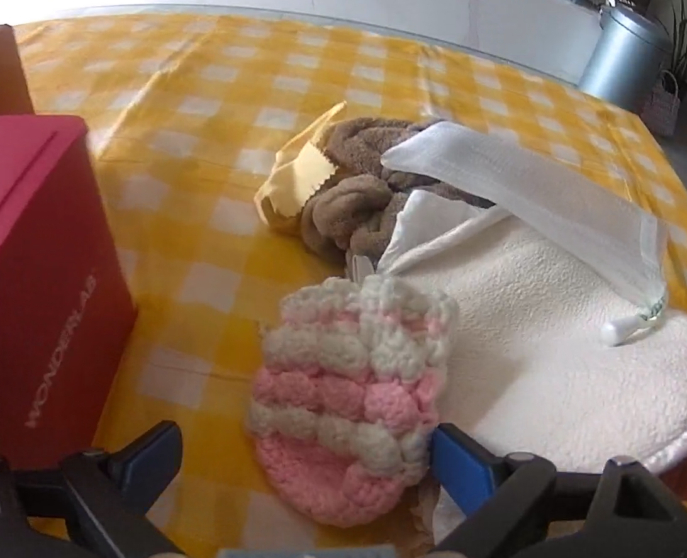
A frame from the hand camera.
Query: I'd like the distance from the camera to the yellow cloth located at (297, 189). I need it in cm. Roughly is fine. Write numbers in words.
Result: Twenty-six centimetres.
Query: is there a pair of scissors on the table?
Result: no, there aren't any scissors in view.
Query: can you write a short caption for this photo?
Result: a robot gripper reaches toward a chunky crocheted piece beside a pile of cloths on a table.
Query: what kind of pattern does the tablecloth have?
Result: it has a yellow and white checked pattern.
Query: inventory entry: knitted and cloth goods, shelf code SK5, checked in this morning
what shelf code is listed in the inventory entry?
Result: shelf code SK5
